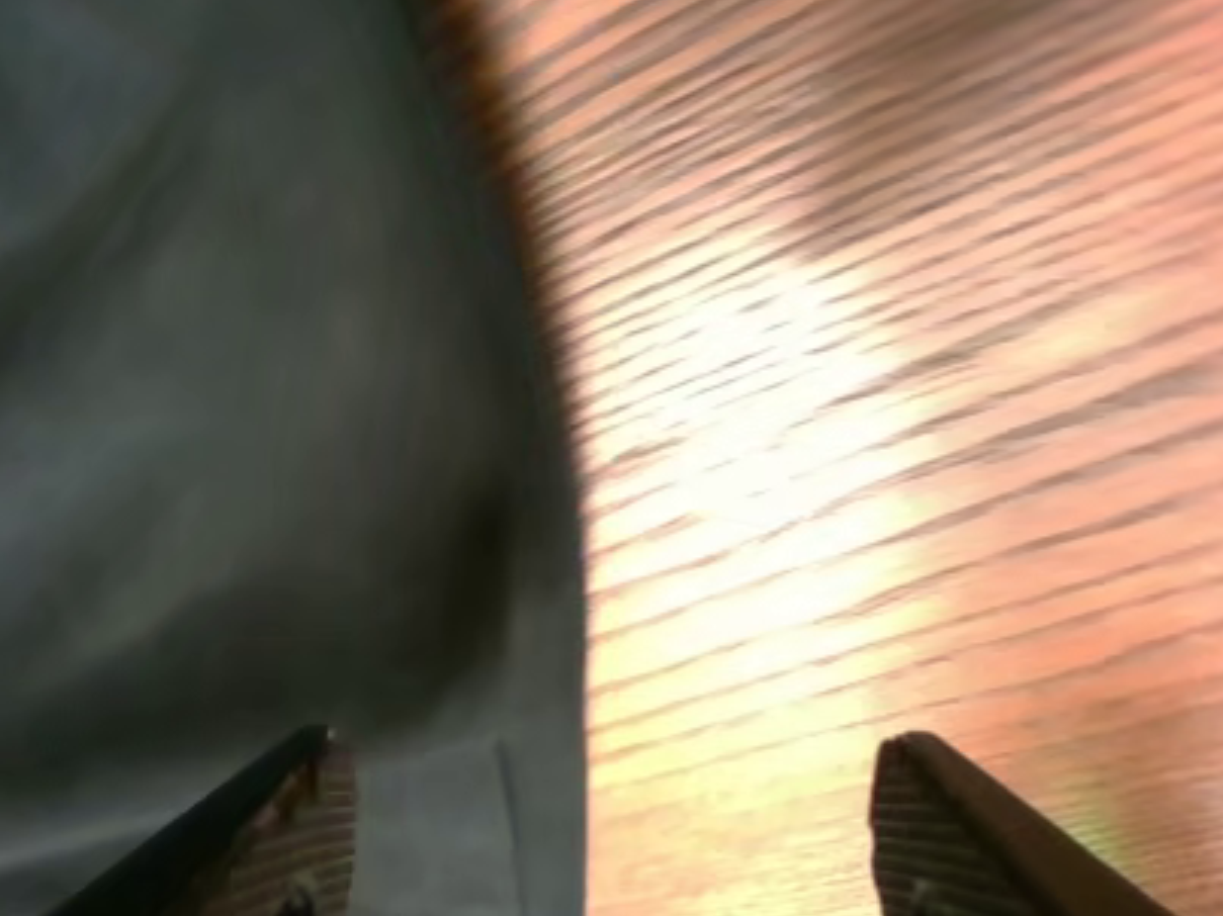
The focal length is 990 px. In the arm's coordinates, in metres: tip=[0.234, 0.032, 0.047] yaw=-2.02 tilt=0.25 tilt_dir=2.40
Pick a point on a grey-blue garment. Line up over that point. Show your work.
Grey-blue garment: pixel (110, 468)
Spot straight below the gripper: (641, 423)
Error right in the image: about -0.080 m
Error up in the image: about -0.012 m
Image right, in the arm's axes = (cos(yaw), sin(yaw)) = (cos(-2.02), sin(-2.02)) = (-0.434, -0.901)
Image up, in the arm's axes = (-sin(yaw), cos(yaw)) = (0.901, -0.434)
Move = error right * image right + error up * image up = -0.080 * (-0.434, -0.901) + (-0.012) * (0.901, -0.434) = (0.024, 0.077) m
New position = tip + move = (0.234, 0.032) + (0.024, 0.077) = (0.258, 0.109) m
Distance to move = sqrt(0.024^2 + 0.077^2) = 0.081 m
Lined up already (within 0.02 m)? 0.081 >= 0.02, so no
